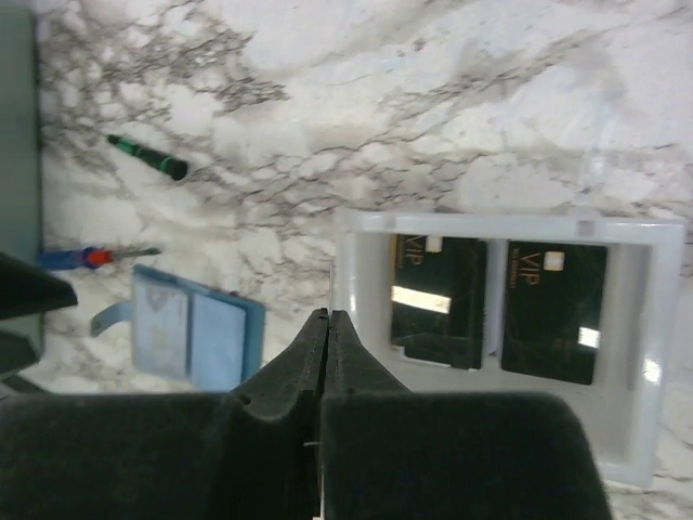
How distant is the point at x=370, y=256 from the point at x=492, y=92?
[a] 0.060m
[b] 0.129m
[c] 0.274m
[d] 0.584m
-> b
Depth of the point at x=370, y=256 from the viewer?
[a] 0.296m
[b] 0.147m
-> a
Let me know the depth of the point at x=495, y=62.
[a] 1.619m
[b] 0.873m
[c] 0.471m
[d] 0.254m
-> d
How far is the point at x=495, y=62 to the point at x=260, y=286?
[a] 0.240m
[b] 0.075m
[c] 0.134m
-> a
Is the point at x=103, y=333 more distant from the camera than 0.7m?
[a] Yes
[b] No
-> b
